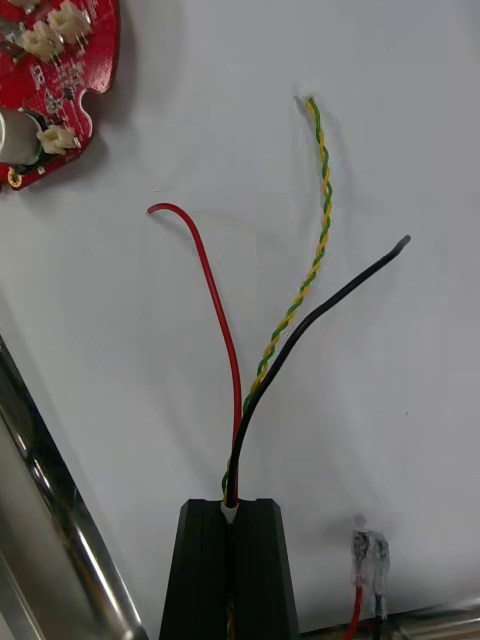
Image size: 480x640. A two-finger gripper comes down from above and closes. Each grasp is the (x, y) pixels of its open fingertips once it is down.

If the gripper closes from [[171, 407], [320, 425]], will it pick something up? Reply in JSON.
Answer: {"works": true}

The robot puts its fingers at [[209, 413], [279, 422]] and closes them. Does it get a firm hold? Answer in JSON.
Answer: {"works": true}

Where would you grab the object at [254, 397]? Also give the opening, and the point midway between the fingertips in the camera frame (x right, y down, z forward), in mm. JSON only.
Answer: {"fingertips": [[209, 408], [284, 429]], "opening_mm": 26, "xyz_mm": [5, 34, 134]}

